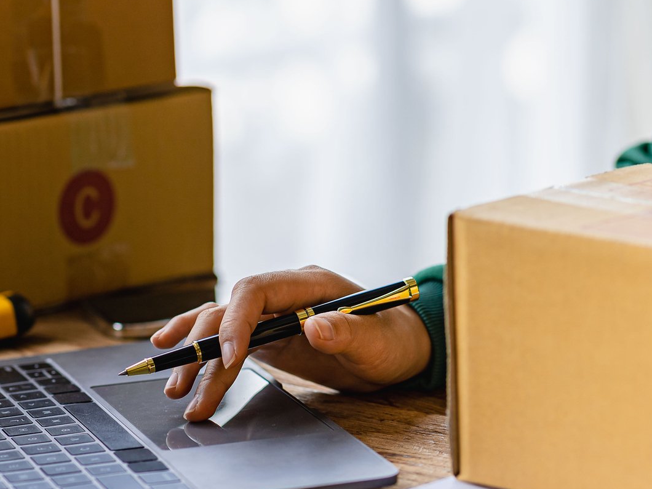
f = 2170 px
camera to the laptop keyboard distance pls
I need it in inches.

37.6 inches

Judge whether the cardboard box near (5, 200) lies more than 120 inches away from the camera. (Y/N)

N

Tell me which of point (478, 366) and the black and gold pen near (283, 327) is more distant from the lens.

the black and gold pen near (283, 327)

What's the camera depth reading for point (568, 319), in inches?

33.0 inches

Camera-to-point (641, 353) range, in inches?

32.4 inches

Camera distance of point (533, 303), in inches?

33.4 inches

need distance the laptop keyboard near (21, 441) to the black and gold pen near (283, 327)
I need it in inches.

5.5 inches

